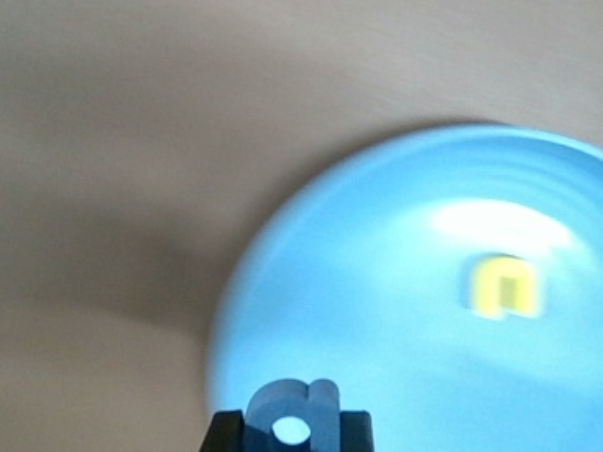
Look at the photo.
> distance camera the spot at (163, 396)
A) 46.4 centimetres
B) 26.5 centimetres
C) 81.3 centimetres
B
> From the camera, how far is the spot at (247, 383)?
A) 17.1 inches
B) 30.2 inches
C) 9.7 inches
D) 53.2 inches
C
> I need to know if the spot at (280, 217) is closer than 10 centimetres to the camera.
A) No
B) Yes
A
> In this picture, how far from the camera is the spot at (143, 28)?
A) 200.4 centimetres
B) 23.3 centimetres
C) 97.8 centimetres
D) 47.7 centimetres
B
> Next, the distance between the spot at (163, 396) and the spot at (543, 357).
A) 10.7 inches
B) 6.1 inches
B
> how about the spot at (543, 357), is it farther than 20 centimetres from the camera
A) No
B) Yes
B
